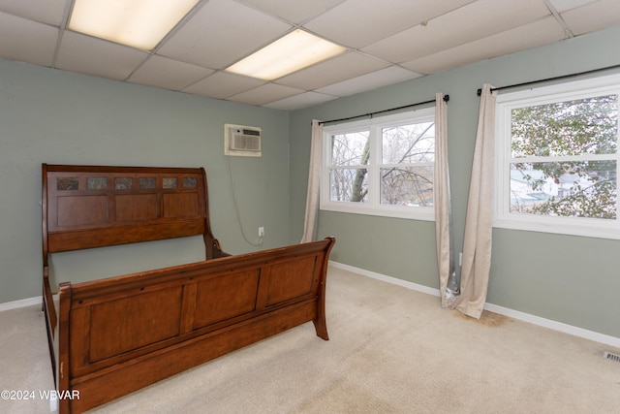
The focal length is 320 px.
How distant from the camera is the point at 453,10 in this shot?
7.16ft

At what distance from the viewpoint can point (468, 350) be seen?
2465mm

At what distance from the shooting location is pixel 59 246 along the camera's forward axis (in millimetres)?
3184

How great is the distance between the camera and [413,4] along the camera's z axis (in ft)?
6.93

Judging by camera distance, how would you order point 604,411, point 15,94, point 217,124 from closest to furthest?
point 604,411
point 15,94
point 217,124

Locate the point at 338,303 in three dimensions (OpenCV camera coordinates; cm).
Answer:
(30, 101, 336)

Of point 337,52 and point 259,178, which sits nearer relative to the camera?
point 337,52

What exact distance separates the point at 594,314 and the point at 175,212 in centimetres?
426

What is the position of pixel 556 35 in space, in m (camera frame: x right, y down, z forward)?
(1.96, -1.37, 2.56)

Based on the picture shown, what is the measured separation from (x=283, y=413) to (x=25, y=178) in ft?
11.2

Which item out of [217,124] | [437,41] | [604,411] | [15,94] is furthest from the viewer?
[217,124]

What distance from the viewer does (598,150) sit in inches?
102

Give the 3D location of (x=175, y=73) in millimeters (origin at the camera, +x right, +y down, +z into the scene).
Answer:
(-1427, -1422, 3420)

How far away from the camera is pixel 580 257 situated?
267cm

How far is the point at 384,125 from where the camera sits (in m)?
4.11

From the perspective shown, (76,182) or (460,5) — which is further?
(76,182)

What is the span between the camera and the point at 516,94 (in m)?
2.92

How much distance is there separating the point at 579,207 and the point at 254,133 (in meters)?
3.96

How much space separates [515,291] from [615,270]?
2.44 feet

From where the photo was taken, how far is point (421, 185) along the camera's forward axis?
12.4 feet

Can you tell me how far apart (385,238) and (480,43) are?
2.30 metres

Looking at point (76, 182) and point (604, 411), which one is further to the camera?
point (76, 182)

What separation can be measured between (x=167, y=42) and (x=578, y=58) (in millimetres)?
3364
